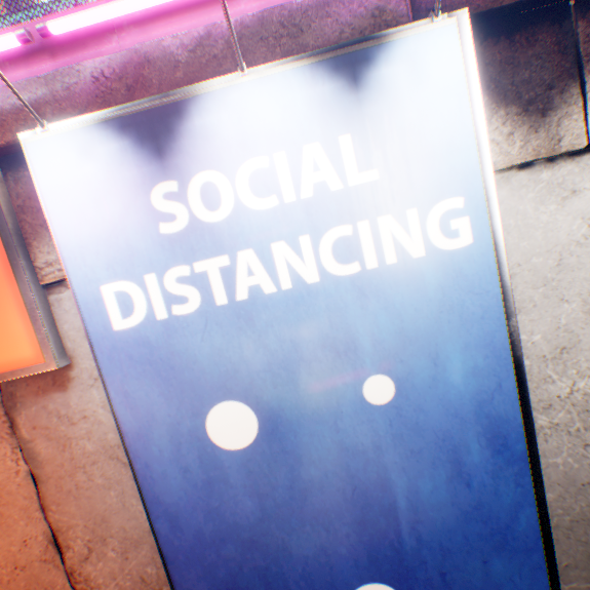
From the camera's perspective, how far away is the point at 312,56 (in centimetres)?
190

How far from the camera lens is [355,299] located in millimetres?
2053

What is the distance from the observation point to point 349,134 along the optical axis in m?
1.93

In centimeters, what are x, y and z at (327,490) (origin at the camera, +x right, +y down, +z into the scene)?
(23, 134, 223)

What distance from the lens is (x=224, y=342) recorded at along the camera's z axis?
2.12m

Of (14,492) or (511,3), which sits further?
(14,492)

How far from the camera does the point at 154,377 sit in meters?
2.17

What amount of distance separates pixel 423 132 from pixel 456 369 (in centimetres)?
147

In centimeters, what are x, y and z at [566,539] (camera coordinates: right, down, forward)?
(247, 222, 294)

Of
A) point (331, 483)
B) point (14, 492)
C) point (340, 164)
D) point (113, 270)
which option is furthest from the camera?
point (14, 492)

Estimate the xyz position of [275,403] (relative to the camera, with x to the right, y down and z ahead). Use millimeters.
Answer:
(-127, 719, 2164)

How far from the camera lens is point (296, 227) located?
79.1 inches

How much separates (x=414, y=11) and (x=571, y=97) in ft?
4.40

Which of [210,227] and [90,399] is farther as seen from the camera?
[90,399]

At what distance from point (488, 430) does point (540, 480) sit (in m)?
0.53

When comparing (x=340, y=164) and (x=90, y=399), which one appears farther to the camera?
(x=90, y=399)

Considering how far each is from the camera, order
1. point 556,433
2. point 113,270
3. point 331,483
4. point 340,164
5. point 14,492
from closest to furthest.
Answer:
point 340,164 → point 113,270 → point 331,483 → point 556,433 → point 14,492

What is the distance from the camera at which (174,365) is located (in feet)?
7.07

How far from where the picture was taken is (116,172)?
201cm

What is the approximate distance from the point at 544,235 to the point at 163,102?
291 centimetres

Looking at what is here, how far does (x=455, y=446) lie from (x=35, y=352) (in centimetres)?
330

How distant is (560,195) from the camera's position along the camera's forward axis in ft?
8.37

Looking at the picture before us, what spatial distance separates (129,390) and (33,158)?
1549 mm
